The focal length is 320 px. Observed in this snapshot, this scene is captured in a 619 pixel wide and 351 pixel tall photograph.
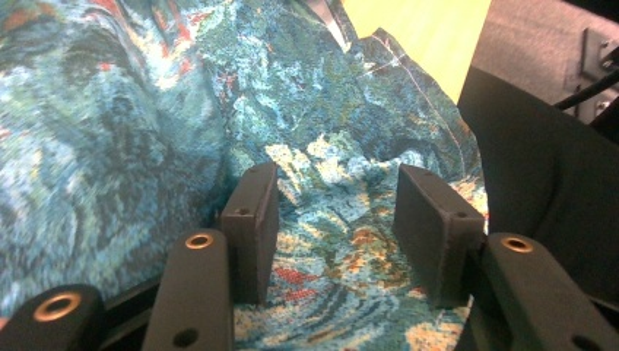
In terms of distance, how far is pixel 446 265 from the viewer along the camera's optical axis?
7.5cm

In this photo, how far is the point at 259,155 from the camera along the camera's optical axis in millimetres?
104

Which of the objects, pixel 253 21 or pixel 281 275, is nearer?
pixel 281 275

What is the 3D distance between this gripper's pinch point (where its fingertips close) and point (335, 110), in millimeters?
31

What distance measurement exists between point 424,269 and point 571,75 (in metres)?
1.54

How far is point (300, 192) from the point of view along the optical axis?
10.1 centimetres

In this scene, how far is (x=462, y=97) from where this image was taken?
26.7 cm

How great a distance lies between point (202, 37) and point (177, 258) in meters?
0.09

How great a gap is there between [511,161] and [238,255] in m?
0.24

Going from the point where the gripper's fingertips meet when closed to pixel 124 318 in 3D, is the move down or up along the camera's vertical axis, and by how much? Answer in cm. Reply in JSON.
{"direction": "down", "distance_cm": 2.1}

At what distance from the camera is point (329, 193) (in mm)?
106

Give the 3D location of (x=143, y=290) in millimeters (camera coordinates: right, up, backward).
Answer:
(-35, -24, -66)

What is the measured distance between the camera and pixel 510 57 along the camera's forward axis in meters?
1.18

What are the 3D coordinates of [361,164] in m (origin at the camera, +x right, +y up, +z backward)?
(0.018, 0.004, -0.110)

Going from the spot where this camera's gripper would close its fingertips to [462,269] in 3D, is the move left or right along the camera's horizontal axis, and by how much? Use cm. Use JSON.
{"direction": "right", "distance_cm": 2.7}

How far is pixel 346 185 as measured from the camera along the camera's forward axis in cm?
10.7

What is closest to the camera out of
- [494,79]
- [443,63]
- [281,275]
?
[281,275]

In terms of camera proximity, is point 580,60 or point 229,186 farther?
point 580,60

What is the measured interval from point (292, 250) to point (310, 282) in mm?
11

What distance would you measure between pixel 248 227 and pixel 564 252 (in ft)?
0.81

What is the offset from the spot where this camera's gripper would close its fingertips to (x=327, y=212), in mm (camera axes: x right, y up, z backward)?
(-4, -5, 10)

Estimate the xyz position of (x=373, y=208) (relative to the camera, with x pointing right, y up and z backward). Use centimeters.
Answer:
(2.2, -1.1, -10.7)

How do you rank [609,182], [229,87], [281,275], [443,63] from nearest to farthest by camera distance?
[281,275] → [229,87] → [443,63] → [609,182]

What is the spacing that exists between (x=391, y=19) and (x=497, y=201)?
0.15m

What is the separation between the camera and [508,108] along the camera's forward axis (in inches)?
10.60

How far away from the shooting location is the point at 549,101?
3.670ft

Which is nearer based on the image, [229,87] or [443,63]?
[229,87]
